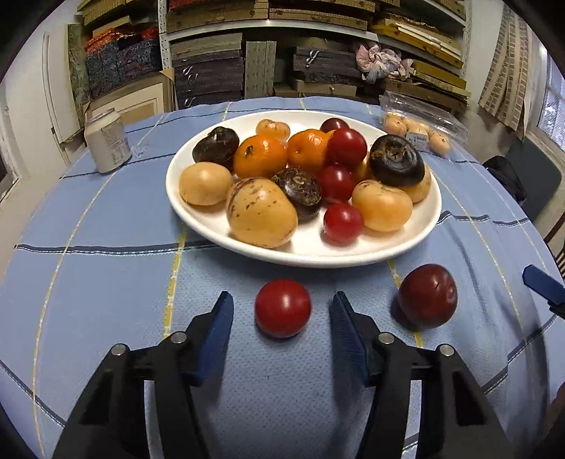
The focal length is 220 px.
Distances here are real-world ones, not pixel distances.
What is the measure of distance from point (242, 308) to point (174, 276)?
5.5cm

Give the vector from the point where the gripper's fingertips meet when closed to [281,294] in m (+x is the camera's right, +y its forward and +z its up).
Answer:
(-0.001, -0.025, 0.008)

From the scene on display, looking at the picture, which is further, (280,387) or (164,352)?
(280,387)

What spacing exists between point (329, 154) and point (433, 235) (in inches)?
4.89

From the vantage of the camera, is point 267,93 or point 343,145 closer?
point 343,145

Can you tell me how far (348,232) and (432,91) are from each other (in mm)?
1454

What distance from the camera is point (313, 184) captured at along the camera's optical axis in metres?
0.154

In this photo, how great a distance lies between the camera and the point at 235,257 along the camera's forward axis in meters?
0.151

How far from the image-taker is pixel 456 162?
0.970 ft

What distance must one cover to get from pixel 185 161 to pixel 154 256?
0.096m

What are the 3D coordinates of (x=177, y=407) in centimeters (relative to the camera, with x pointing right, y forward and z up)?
(-2.9, 4.1, -4.6)

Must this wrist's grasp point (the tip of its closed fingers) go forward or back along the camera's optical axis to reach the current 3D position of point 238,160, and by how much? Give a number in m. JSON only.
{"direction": "forward", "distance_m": 0.035}

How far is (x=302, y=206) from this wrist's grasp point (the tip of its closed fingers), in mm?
61

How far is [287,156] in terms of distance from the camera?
6.92 inches

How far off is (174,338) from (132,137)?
0.435 meters

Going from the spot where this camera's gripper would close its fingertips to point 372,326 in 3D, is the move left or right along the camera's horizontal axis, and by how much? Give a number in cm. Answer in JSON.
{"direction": "right", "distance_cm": 3.9}

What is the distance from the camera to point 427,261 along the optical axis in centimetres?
15.2

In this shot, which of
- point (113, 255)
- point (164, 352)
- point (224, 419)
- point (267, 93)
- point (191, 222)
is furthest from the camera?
point (267, 93)

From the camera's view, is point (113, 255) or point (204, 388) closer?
point (204, 388)

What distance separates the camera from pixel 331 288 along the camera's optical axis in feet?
0.453

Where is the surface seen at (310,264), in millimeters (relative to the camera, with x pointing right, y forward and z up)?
(14, 107, -12)

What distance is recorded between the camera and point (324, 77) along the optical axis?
94.1cm

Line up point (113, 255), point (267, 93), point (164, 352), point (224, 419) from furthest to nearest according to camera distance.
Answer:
point (267, 93) → point (113, 255) → point (224, 419) → point (164, 352)

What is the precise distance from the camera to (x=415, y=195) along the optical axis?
0.156 m

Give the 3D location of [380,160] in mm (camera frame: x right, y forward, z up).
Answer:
(74, 147, 61)

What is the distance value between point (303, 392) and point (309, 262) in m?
0.072

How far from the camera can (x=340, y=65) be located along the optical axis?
35.07 inches
